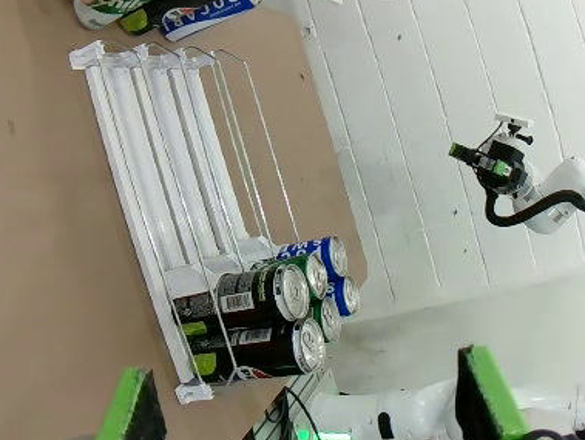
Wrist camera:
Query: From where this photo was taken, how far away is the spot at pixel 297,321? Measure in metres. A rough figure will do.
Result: About 0.53 metres.
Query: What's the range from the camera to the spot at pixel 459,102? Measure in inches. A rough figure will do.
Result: It's about 77 inches away.
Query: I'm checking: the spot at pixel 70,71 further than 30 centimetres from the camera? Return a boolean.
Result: True
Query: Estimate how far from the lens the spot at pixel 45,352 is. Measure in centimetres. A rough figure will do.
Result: Close to 43 centimetres.
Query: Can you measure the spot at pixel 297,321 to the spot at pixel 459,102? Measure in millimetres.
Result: Somewhere around 1633 millimetres.
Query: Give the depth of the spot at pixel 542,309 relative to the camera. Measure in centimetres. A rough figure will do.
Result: Maybe 199 centimetres.
